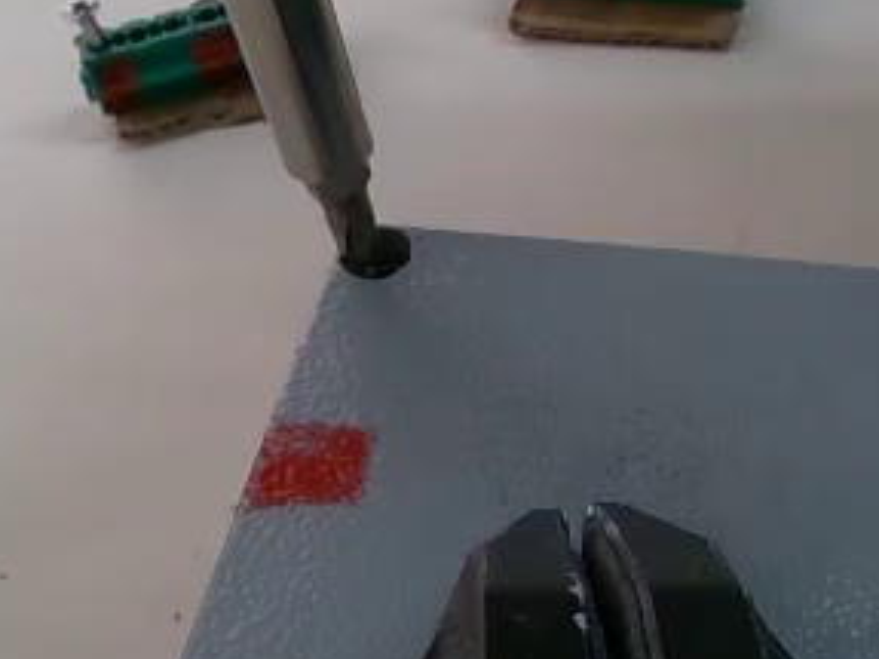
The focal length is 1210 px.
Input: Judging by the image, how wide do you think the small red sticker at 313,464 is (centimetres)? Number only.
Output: 1.1
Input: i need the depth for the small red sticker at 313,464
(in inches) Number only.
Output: 4.4
